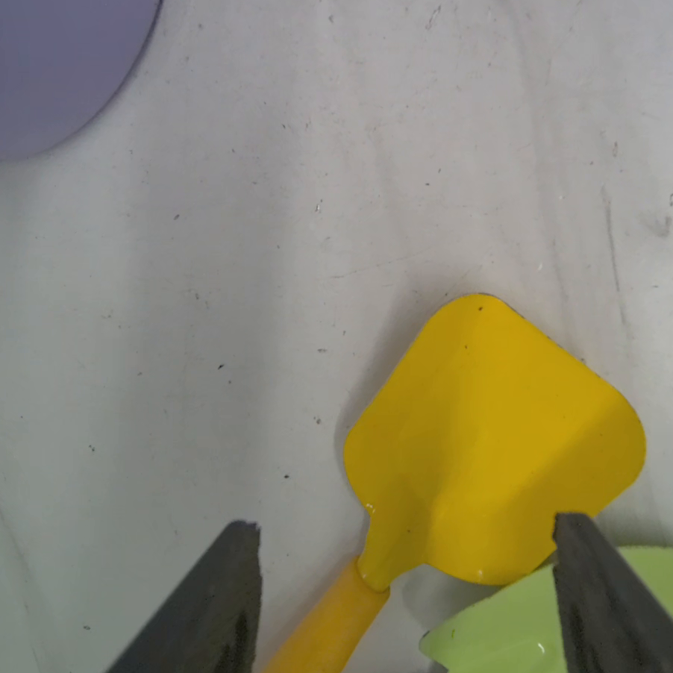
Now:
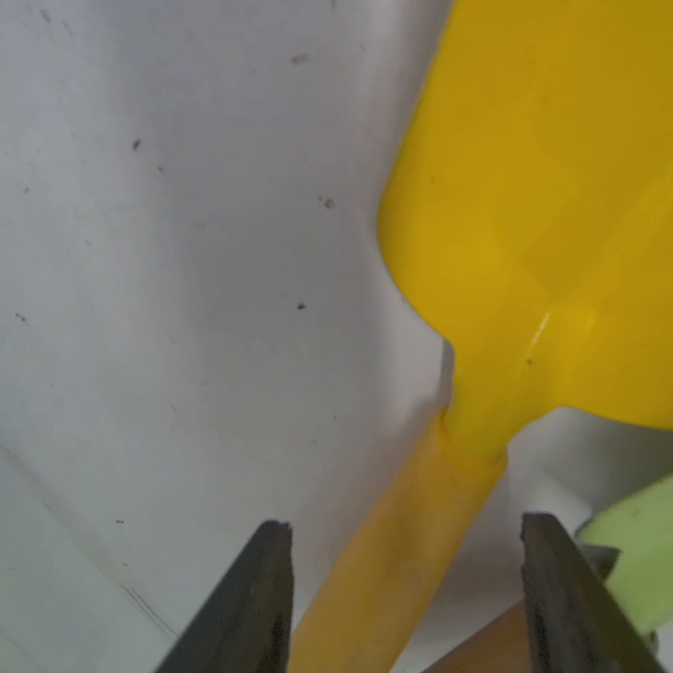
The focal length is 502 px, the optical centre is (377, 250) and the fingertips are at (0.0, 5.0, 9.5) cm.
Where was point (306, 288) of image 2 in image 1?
[292, 465]
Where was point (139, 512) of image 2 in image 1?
[105, 620]
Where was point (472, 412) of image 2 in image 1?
[373, 558]
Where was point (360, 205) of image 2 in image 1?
[334, 426]
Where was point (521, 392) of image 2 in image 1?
[402, 548]
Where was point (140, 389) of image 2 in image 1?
[156, 514]
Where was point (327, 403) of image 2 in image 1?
[285, 544]
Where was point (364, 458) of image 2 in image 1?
[301, 586]
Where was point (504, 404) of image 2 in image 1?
[392, 554]
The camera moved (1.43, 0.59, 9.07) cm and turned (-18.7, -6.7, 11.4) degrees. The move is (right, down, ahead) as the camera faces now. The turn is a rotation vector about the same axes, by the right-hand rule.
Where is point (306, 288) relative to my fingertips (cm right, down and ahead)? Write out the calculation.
Match in image 1: (292, 465)
Lens distortion: small, but non-square pixels can throw off triangulation
Depth by eye ≈ 9.9 cm
Right of the camera = (x - centre x) · depth / focal length = (306 - 377) · 9.9 / 502 = -1.4 cm
Down from the camera = (y - centre y) · depth / focal length = (288 - 250) · 9.9 / 502 = 0.7 cm
Offset = (right, down, depth) - fingertips = (-1.4, 0.7, 9.9) - (0.0, 5.0, 9.5) = (-1.4, -4.3, 0.4) cm
If I closed now, would that point be between the fingertips? no
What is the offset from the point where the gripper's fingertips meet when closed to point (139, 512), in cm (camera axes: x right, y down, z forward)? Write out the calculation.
Match in image 1: (105, 620)
Lens distortion: small
Without the rotation = (105, 620) rotated by (18.7, 6.7, -11.4) degrees = (260, 431)
Shift in x = 260 - 139 = 121 px
Pixels from centre = 260 - 377 = -117 px
Depth = (focal length · move right - pixels from centre · move ahead) / shift = (502 · 1.43 - (-117) · 9.07) / 121 = (717.86 - (-1061.19)) / 121 = 1779.05 / 121 = 14.7 cm
Right of the camera ≈ -7.0 cm
Down from the camera ≈ 7.2 cm
Offset = (right, down, depth) - fingertips = (-7.0, 7.2, 14.7) - (0.0, 5.0, 9.5) = (-7.0, 2.2, 5.2) cm
If I closed now, would that point be between the fingertips? no
